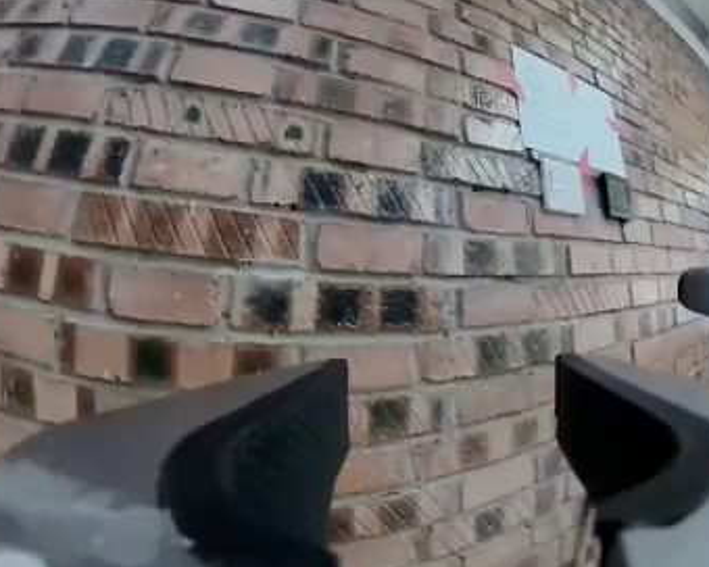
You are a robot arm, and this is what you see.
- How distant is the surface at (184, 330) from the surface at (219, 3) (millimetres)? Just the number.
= 383
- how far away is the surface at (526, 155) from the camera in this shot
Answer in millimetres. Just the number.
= 397
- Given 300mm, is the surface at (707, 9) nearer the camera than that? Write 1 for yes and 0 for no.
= 0
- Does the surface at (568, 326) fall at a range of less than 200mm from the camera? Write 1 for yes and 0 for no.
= 0
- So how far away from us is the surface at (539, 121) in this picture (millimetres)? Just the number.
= 402
